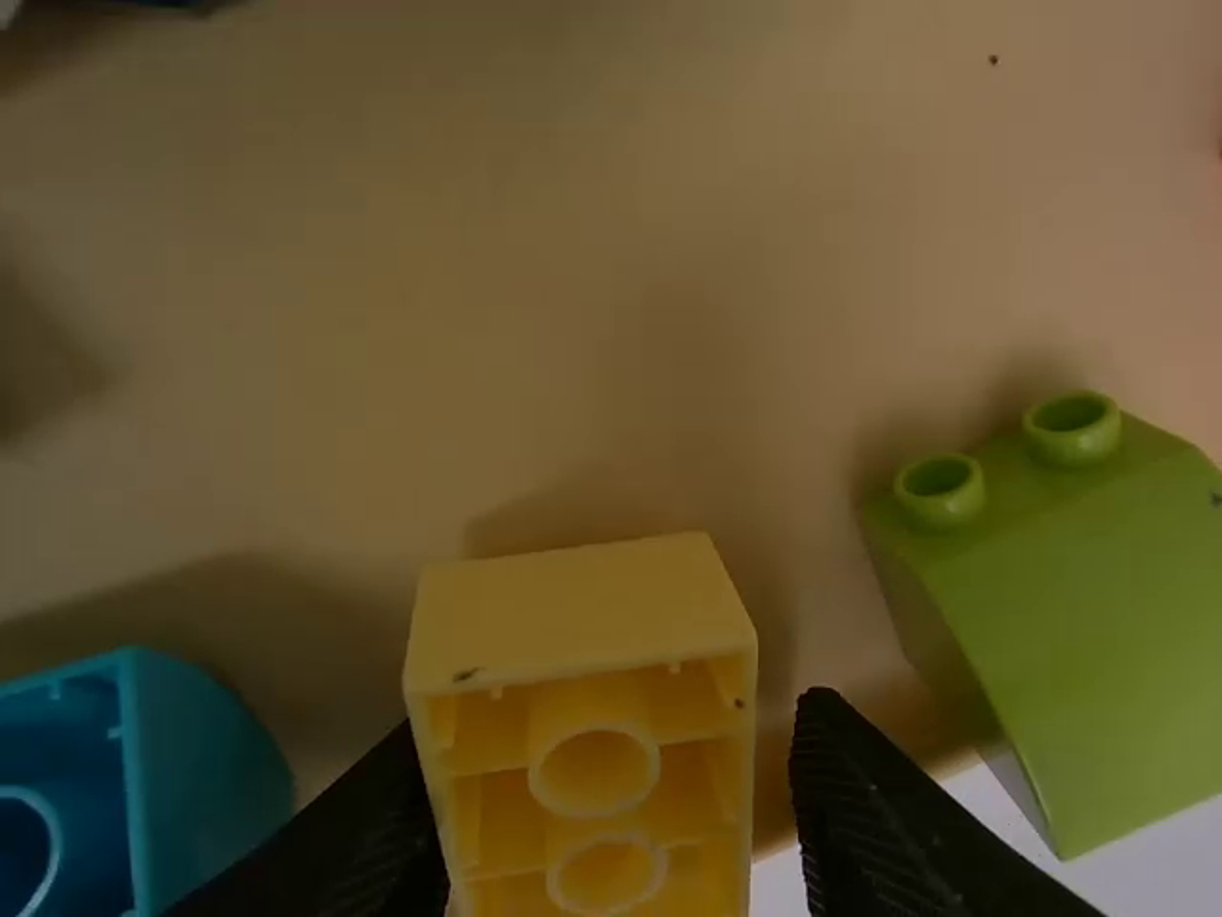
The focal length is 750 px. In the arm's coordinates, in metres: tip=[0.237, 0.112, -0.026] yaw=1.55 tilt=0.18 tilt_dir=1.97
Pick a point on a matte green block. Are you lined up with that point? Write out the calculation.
Matte green block: at (1125, 610)
Spot straight below the gripper: (631, 736)
Gap right in the picture ≈ 0.044 m
Gap up in the picture ≈ 0.028 m
Picture right, in the arm's axes = (cos(yaw), sin(yaw)) = (cos(1.55), sin(1.55)) = (0.021, 1.000)
Picture up, in the arm's axes = (-sin(yaw), cos(yaw)) = (-1.000, 0.021)
Move = gap right · picture right + gap up · picture up = 0.044 · (0.021, 1.000) + 0.028 · (-1.000, 0.021) = (-0.027, 0.045) m
Target = tip + move = (0.237, 0.112) + (-0.027, 0.045) = (0.210, 0.157) m
Length of the move = √((-0.027)² + 0.045²) = 0.052 m
Lined up (within 0.02 m)? 0.052 ≥ 0.02, so no
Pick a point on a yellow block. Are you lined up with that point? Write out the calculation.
Yellow block: at (583, 610)
Spot straight below the gripper: (631, 736)
Gap right in the picture ≈ -0.007 m
Gap up in the picture ≈ 0.027 m
Picture right, in the arm's axes = (cos(yaw), sin(yaw)) = (cos(1.55), sin(1.55)) = (0.021, 1.000)
Picture up, in the arm's axes = (-sin(yaw), cos(yaw)) = (-1.000, 0.021)
Move = gap right · picture right + gap up · picture up = -0.007 · (0.021, 1.000) + 0.027 · (-1.000, 0.021) = (-0.027, -0.006) m
Target = tip + move = (0.237, 0.112) + (-0.027, -0.006) = (0.210, 0.106) m
Length of the move = √((-0.027)² + (-0.006)²) = 0.028 m
Lined up (within 0.02 m)? 0.028 ≥ 0.02, so no
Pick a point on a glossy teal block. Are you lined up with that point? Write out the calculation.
Glossy teal block: at (212, 782)
Spot straight below the gripper: (631, 736)
Gap right in the picture ≈ -0.044 m
Gap up in the picture ≈ 0.011 m, after correcting for the viewing angle (in raw pixels, the point is below the landing spot)
Picture right, in the arm's axes = (cos(yaw), sin(yaw)) = (cos(1.55), sin(1.55)) = (0.021, 1.000)
Picture up, in the arm's axes = (-sin(yaw), cos(yaw)) = (-1.000, 0.021)
Move = gap right · picture right + gap up · picture up = -0.044 · (0.021, 1.000) + 0.011 · (-1.000, 0.021) = (-0.012, -0.044) m
Target = tip + move = (0.237, 0.112) + (-0.012, -0.044) = (0.225, 0.068) m
Length of the move = √((-0.012)² + (-0.044)²) = 0.046 m
Lined up (within 0.02 m)? 0.046 ≥ 0.02, so no
